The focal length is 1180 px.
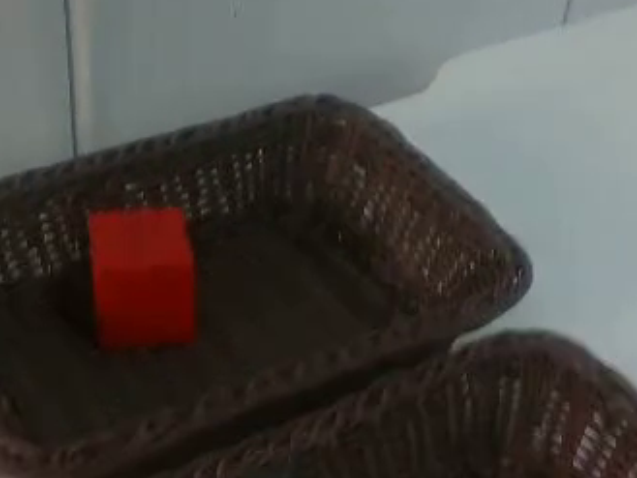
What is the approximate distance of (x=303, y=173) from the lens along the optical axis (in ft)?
2.278

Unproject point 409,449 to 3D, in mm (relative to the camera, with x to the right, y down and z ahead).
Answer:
(41, 95, 544)

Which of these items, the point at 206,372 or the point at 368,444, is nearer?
the point at 368,444

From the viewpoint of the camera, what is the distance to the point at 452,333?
0.565 meters

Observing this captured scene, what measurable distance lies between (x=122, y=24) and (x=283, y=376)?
0.270 meters

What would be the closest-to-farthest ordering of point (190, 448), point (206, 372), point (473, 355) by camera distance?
point (190, 448) → point (473, 355) → point (206, 372)

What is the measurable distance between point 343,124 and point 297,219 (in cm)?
6.1

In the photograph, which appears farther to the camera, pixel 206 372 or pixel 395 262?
pixel 395 262

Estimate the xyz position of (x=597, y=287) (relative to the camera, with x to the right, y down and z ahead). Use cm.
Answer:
(15.8, 2.8, 69.6)

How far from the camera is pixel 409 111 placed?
81.5cm

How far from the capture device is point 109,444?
48.4 cm

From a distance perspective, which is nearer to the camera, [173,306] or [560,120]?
[173,306]

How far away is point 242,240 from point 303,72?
0.172 meters

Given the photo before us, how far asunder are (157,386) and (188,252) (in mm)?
68

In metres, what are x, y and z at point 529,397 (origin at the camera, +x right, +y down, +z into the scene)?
(0.097, 0.074, 0.564)

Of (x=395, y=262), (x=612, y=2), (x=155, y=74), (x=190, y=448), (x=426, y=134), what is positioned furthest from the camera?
(x=612, y=2)

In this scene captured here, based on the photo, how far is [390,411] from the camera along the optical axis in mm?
529

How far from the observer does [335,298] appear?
0.643 metres

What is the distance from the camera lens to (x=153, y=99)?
0.741 m

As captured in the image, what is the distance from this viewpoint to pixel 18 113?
693mm

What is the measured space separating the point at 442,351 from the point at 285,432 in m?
0.102

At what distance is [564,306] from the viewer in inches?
26.80

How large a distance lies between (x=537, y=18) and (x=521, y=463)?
42.7cm
